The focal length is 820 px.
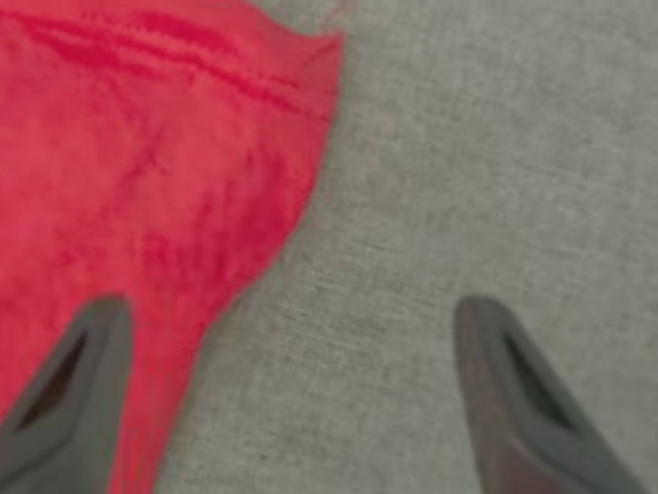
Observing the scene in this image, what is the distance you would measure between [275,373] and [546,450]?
87 mm

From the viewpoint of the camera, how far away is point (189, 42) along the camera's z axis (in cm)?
16.8

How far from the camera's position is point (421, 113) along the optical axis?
17.5 centimetres

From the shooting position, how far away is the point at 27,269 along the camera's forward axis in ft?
0.527

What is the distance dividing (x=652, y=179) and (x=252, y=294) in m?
0.090

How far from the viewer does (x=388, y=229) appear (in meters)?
0.171

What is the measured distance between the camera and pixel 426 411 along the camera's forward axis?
6.60 inches

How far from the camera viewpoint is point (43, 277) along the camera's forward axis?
161mm

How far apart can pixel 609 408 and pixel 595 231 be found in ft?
0.123

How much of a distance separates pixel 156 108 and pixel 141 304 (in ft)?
0.133

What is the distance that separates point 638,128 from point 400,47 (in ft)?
0.181

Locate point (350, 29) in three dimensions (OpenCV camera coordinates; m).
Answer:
(0.004, -0.047, 0.175)

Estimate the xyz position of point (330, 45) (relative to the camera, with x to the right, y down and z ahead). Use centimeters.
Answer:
(0.0, -4.3, 17.4)

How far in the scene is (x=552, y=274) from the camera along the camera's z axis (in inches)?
6.87

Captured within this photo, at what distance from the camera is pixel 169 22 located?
0.547 feet

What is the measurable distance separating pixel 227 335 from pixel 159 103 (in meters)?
0.050

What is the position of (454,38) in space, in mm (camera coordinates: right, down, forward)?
(27, -45, 179)

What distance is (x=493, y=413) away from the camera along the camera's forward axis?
0.303 ft
